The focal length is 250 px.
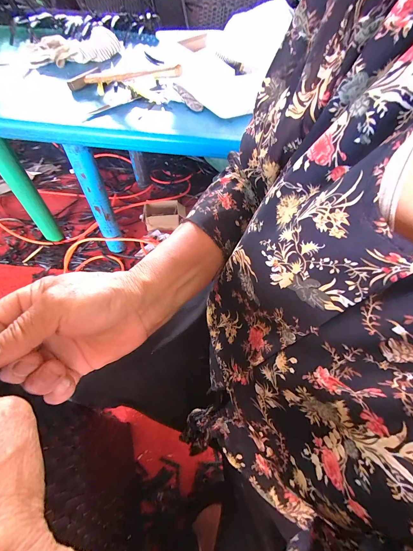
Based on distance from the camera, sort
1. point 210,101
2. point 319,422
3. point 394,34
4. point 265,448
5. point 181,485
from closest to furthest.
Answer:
point 394,34 < point 319,422 < point 265,448 < point 181,485 < point 210,101

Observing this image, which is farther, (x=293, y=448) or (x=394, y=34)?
(x=293, y=448)

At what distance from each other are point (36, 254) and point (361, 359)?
105.9 cm

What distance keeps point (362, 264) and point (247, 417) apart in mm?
159

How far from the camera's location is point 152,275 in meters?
0.184

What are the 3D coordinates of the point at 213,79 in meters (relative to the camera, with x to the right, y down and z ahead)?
(0.019, -0.568, 0.707)

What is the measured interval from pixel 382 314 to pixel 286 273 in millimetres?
57

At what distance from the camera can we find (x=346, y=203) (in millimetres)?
118

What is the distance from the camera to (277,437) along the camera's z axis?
19.4 cm

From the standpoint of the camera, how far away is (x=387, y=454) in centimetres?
11.9

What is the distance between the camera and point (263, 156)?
0.209m

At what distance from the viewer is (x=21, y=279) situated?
830 millimetres

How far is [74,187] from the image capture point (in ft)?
3.827

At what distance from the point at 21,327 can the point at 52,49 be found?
812mm

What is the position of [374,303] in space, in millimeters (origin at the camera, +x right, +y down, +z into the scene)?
(83, 14, 125)

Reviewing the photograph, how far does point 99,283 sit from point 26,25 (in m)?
1.185

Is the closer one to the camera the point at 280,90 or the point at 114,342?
the point at 114,342

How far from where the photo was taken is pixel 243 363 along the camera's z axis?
8.35 inches

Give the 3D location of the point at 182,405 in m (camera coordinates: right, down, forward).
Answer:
(-0.033, 0.173, 0.332)

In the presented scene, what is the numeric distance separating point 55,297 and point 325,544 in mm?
229

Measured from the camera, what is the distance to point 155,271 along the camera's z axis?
186 millimetres

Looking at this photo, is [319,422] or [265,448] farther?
[265,448]

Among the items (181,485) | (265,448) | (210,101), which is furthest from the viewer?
(210,101)
